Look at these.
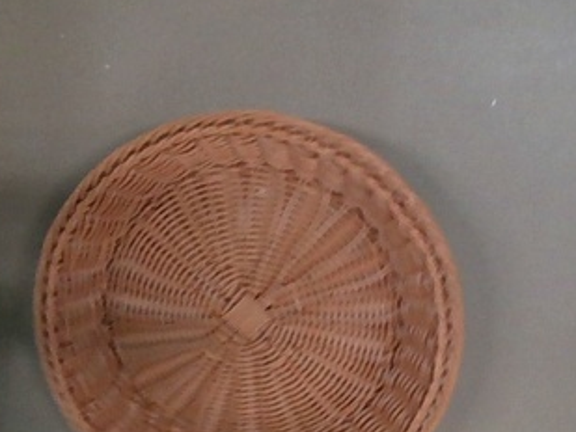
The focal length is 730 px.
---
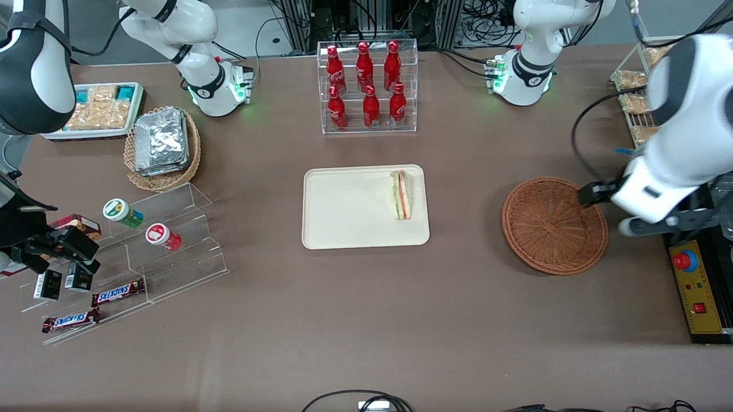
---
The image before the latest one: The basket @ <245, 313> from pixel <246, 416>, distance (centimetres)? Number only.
8.2
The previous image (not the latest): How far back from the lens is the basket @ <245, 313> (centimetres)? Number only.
52.0
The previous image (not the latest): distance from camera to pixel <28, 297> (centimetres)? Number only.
54.9
